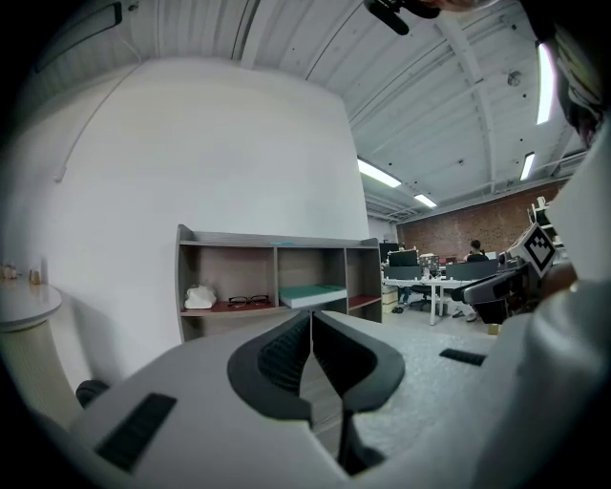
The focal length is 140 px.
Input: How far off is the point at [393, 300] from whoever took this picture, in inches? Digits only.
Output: 110.9
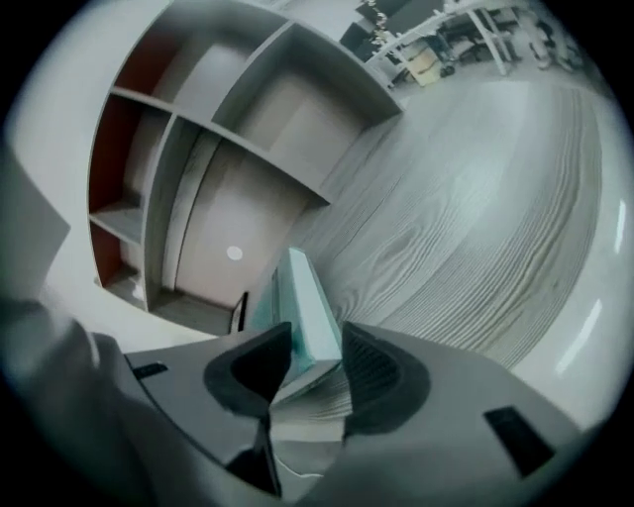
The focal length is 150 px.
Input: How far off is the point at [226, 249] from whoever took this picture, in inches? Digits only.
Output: 16.7
